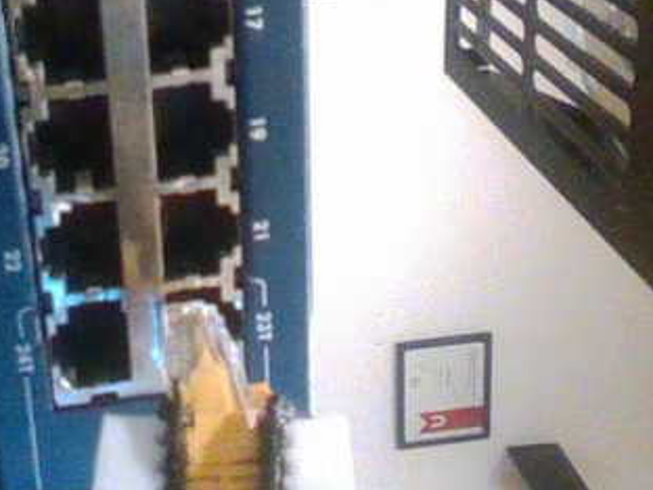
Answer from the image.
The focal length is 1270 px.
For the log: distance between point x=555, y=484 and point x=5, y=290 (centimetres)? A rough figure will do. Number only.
426

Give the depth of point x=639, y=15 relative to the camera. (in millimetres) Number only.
402

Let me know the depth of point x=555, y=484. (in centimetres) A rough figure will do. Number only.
427

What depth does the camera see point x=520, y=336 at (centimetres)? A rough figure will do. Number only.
415

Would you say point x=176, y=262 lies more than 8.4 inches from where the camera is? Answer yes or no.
no

